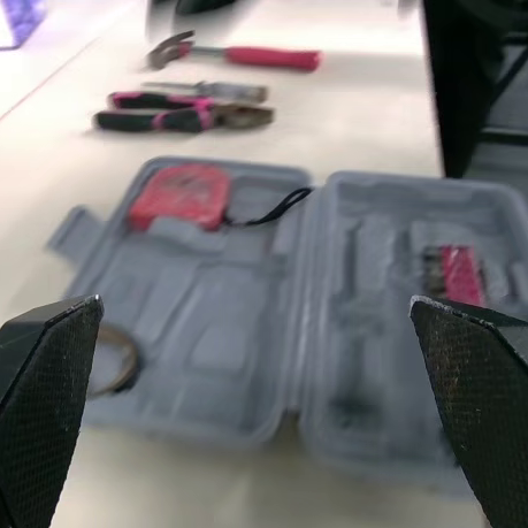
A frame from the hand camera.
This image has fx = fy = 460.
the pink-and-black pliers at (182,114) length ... 14.8 centimeters
